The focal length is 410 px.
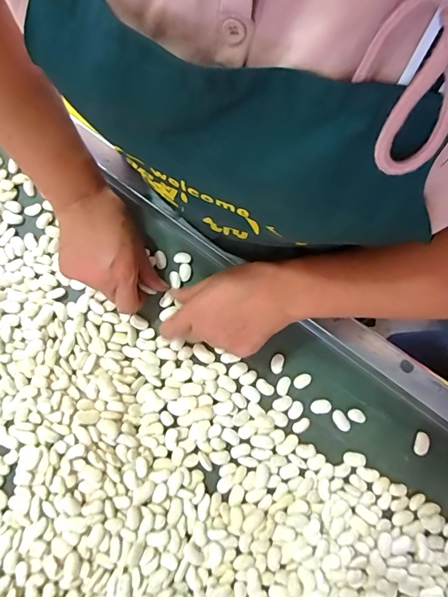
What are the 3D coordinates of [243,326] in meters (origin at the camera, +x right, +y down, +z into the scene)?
(0.018, 0.024, 0.381)

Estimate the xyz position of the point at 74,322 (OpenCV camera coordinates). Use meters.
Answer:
(-0.163, 0.025, 0.448)

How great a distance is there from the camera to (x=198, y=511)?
16.97 inches

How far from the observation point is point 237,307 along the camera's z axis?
1.246 feet

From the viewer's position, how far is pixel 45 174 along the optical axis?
1.192 feet

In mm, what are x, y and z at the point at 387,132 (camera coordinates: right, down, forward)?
(72, -74, 179)

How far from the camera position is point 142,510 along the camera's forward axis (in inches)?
16.64

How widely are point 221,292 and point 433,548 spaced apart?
32.6cm

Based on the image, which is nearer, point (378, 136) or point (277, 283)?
point (378, 136)

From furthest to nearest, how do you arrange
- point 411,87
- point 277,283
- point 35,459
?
point 35,459 > point 277,283 > point 411,87

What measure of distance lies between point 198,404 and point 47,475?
0.533 ft

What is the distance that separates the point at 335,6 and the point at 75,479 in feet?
1.439

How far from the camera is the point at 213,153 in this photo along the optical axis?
0.735ft

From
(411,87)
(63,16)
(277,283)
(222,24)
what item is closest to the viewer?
(411,87)

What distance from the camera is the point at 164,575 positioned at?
0.420m

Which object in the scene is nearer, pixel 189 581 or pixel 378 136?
pixel 378 136

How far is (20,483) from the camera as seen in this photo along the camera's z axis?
0.428m

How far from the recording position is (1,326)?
44.2 centimetres

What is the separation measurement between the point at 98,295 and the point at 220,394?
0.563 ft

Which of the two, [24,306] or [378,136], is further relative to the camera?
[24,306]

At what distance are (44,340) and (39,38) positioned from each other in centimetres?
30.1

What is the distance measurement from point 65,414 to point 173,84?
351 mm

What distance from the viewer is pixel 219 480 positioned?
439mm
